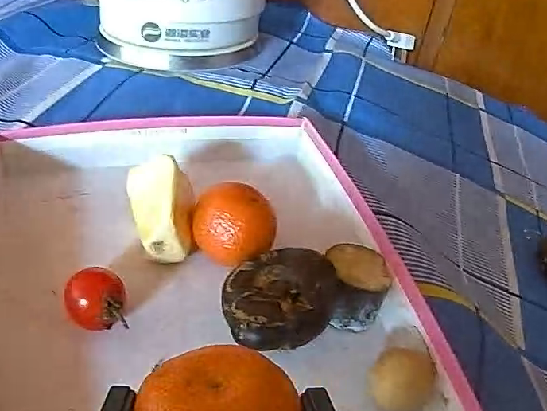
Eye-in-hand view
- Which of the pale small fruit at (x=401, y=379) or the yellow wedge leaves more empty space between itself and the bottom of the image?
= the yellow wedge
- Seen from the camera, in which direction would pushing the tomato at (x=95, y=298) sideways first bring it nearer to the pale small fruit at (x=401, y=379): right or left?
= right
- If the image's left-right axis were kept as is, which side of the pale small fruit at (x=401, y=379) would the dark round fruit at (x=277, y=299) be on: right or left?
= left
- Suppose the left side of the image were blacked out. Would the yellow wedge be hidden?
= yes
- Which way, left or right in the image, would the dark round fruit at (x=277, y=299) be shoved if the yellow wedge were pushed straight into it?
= right
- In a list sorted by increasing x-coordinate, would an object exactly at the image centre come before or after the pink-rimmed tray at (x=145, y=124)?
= after
